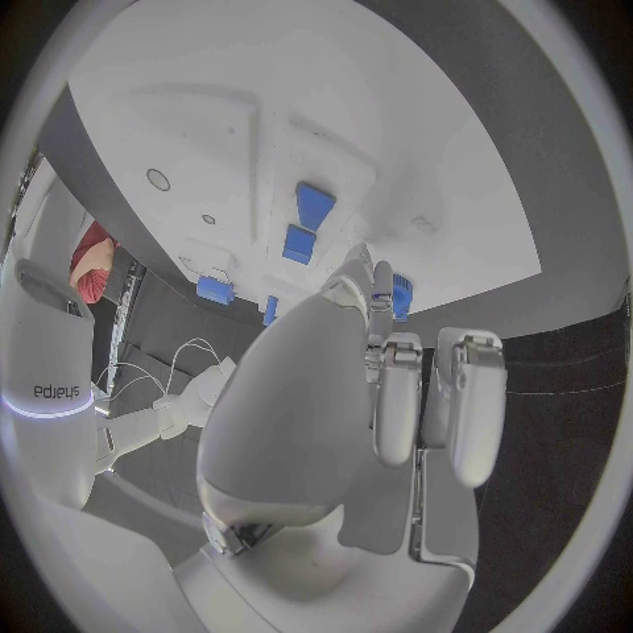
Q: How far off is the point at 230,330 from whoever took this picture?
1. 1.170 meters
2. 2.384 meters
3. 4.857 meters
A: 1
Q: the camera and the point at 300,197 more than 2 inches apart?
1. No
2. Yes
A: 2
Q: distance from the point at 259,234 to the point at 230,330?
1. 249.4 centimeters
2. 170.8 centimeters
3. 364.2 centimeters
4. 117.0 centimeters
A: 4
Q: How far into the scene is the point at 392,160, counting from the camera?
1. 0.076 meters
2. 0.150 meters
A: 1
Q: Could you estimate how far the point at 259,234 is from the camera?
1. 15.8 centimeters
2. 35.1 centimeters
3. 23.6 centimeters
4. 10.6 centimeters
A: 1
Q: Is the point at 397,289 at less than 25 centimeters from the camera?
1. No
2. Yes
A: 2
